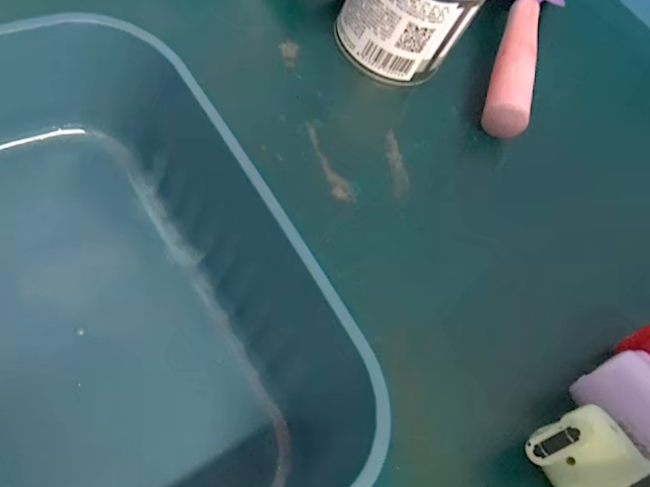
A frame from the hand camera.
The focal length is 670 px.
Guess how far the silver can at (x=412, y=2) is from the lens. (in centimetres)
I'd say 43.3 centimetres.

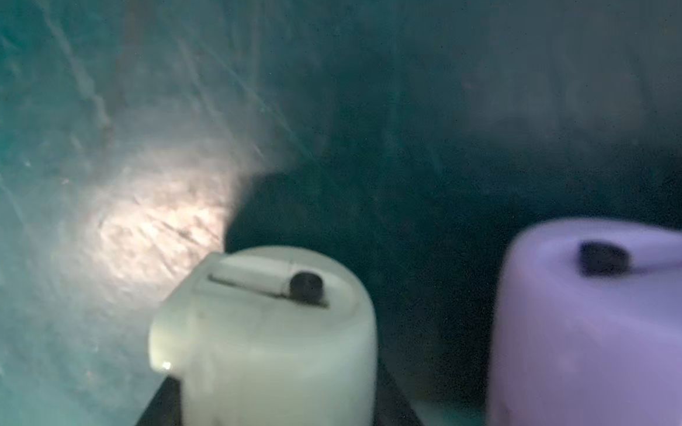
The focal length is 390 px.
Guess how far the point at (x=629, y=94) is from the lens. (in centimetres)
I'd say 8.0 centimetres.

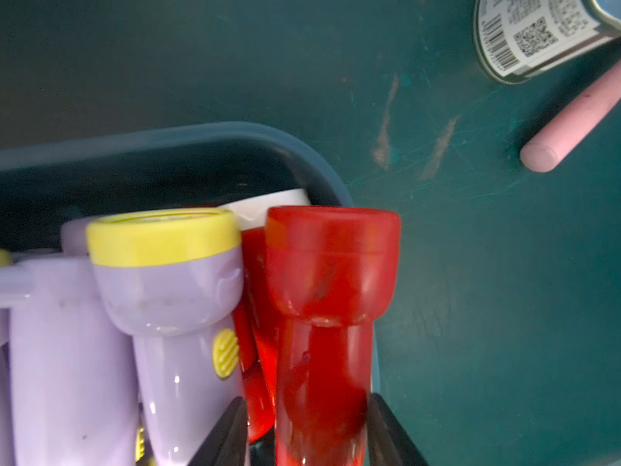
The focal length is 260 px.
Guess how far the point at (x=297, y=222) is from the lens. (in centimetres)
I'd say 7.9 centimetres.

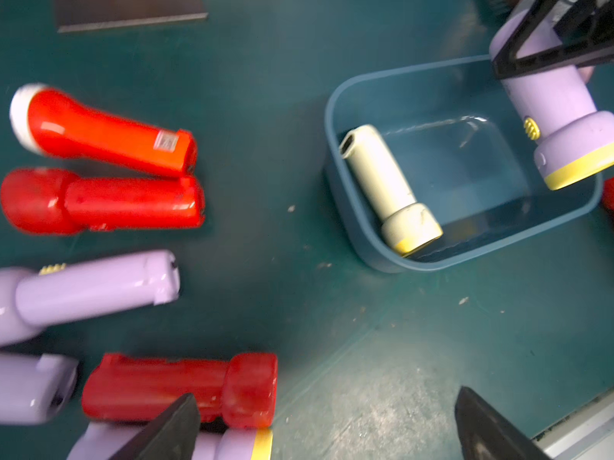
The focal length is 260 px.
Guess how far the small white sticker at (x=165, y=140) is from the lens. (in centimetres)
I'd say 22.1 centimetres.

